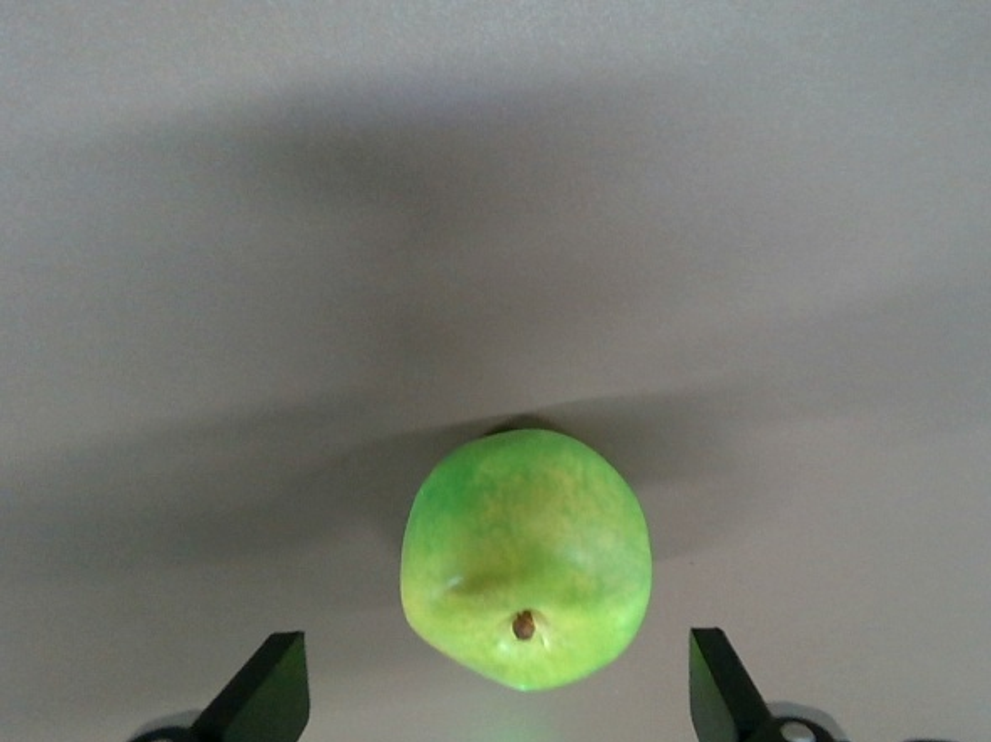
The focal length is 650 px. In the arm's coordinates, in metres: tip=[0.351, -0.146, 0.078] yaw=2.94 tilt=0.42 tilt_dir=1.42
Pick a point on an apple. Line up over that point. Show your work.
Apple: pixel (526, 558)
Spot straight below the gripper: (499, 583)
Gap right in the image ~ 0.008 m
Gap up in the image ~ 0.007 m
Image right, in the arm's axes = (cos(yaw), sin(yaw)) = (cos(2.94), sin(2.94)) = (-0.980, 0.200)
Image up, in the arm's axes = (-sin(yaw), cos(yaw)) = (-0.200, -0.980)
Move = gap right * image right + gap up * image up = 0.008 * (-0.980, 0.200) + 0.007 * (-0.200, -0.980) = (-0.009, -0.005) m
Goal = tip + move = (0.351, -0.146) + (-0.009, -0.005) = (0.342, -0.151) m
Length of the move = sqrt((-0.009)**2 + (-0.005)**2) = 0.010 m
Already lined up (within 0.02 m)? 0.010 < 0.02, so yes
